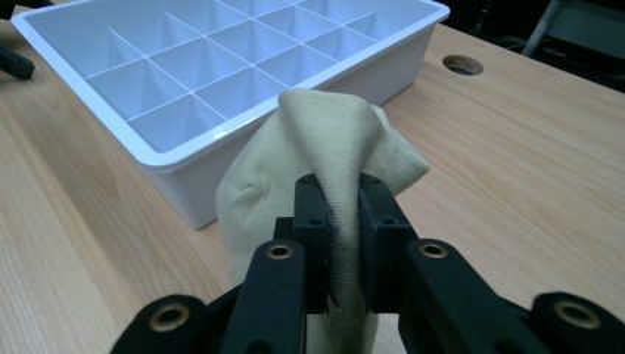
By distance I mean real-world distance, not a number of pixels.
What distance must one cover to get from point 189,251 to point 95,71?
0.227 metres

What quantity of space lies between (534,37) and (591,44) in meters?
0.204

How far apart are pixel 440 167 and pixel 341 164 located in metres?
0.216

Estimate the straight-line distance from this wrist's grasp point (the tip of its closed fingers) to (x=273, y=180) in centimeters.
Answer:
2.3

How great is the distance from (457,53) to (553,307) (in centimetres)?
43.3

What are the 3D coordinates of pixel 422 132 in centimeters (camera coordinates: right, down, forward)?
(10.6, -4.3, 30.9)

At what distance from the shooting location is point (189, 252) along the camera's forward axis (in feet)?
0.711

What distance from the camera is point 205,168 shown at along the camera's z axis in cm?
19.1

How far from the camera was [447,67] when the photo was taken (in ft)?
1.376

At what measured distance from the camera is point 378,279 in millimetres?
73

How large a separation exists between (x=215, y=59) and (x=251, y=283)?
29.7 cm

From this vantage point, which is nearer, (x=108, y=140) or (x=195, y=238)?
(x=195, y=238)

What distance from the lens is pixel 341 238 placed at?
84 millimetres

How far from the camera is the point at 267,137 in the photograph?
121 mm

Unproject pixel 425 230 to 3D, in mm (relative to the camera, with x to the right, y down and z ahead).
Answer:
(84, 40, 236)

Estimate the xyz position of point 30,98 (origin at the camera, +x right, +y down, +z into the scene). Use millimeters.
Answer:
(-282, -79, 319)

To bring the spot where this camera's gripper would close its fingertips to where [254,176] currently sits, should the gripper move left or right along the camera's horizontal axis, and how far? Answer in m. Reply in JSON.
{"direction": "left", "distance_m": 0.030}

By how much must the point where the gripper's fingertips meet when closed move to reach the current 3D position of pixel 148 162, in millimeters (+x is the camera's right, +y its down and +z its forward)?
(-91, -13, 49)

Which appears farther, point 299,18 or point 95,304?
point 299,18

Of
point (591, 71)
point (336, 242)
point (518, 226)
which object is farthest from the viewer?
point (591, 71)

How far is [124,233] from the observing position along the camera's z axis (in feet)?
0.735

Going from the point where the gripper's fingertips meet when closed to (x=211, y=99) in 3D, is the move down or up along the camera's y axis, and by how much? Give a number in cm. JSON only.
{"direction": "up", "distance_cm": 6.8}

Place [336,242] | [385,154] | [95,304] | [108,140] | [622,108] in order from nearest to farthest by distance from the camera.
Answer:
[336,242] → [385,154] → [95,304] → [108,140] → [622,108]

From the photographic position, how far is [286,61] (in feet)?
0.975

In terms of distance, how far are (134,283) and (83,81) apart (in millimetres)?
133

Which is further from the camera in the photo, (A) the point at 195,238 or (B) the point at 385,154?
(A) the point at 195,238

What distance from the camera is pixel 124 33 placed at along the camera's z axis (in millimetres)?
319
